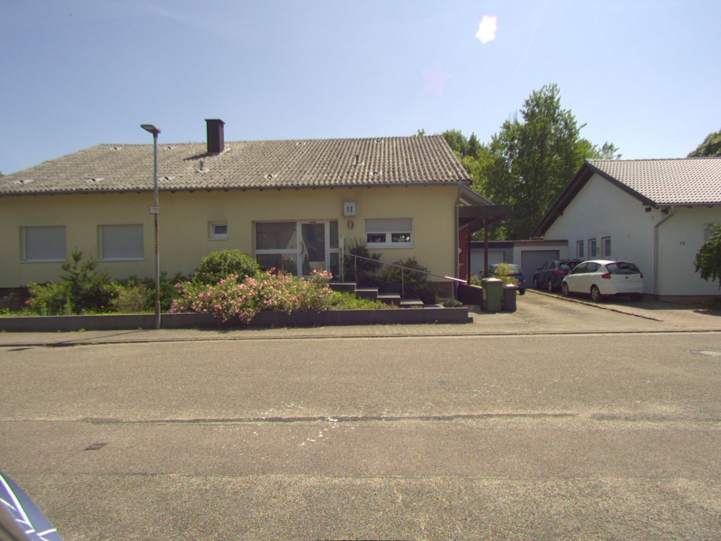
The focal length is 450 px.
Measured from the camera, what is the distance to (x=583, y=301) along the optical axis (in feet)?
54.5

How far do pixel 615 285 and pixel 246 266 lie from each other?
43.2ft

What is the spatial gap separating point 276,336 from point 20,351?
4.69m

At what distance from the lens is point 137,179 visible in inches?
623

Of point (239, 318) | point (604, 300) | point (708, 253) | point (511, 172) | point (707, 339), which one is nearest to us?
point (707, 339)

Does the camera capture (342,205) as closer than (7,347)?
No

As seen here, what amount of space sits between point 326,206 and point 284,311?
16.3 feet

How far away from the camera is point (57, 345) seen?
9.35m

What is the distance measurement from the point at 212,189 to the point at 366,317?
694 cm

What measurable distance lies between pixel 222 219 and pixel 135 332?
5.68 meters

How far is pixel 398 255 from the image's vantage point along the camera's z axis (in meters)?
14.9

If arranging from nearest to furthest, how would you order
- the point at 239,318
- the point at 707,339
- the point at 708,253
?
the point at 707,339 < the point at 239,318 < the point at 708,253

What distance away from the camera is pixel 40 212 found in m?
15.7

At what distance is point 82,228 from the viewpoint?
616 inches

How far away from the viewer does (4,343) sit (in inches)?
375

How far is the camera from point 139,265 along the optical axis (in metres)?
15.5

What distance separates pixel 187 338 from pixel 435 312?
588 centimetres

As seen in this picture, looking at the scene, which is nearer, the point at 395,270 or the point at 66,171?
the point at 395,270

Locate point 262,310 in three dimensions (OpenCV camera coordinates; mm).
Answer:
(-2478, 997, 11493)

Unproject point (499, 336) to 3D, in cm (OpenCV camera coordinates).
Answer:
(297, 135, 952)

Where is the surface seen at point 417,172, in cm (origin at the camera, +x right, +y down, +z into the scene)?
(191, -319, 1501)

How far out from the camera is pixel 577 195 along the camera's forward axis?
24316mm

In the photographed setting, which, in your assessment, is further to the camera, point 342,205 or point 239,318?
point 342,205
